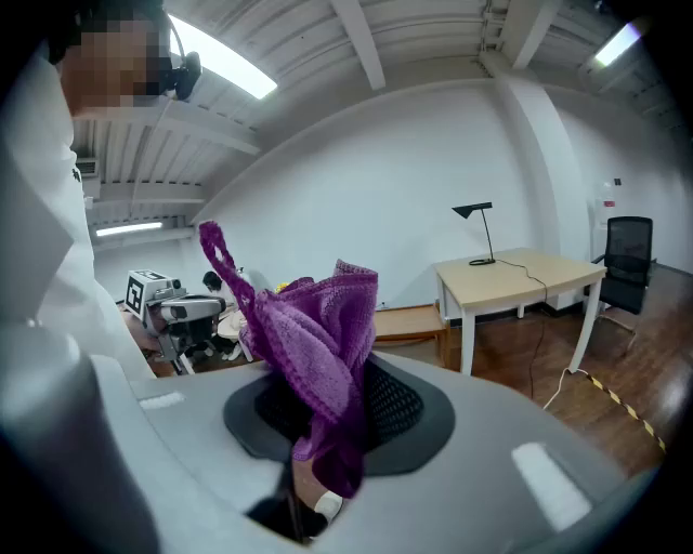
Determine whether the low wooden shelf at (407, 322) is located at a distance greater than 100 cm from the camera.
no

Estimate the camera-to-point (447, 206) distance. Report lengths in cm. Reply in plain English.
Estimated at 131 cm.

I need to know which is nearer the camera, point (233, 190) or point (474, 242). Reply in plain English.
It's point (474, 242).

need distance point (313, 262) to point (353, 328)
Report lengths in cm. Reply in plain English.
About 190 cm apart.

